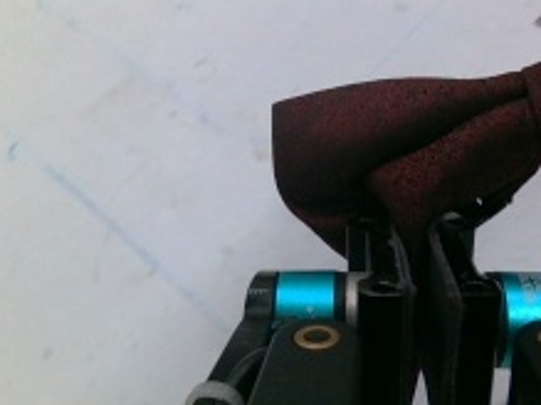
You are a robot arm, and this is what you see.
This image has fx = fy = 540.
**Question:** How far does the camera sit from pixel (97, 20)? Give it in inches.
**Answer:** 10.2 in

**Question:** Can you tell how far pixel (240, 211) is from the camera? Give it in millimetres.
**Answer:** 199 mm

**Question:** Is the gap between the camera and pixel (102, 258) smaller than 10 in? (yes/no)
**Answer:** yes

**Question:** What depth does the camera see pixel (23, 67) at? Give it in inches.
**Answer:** 10.1 in

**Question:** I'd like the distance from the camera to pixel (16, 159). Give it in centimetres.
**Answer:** 23.4 cm

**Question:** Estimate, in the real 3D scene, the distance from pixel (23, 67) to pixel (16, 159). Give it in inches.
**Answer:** 1.9 in

